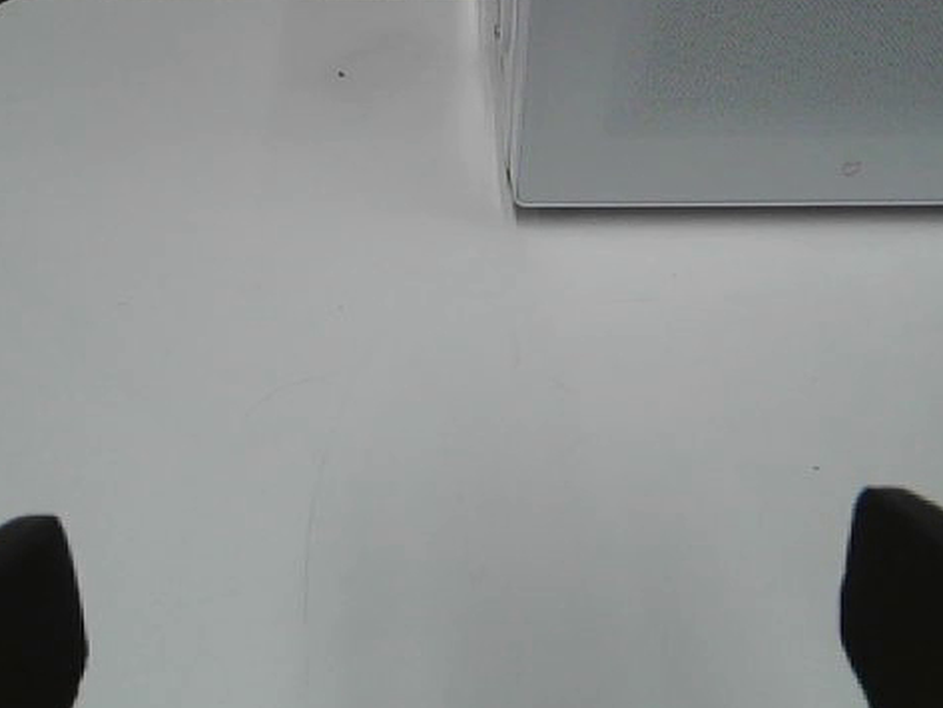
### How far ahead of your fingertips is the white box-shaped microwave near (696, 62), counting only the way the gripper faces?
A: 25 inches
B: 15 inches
B

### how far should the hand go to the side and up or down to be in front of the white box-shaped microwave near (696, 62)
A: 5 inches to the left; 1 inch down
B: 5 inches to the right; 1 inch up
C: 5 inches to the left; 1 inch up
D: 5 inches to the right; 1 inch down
B

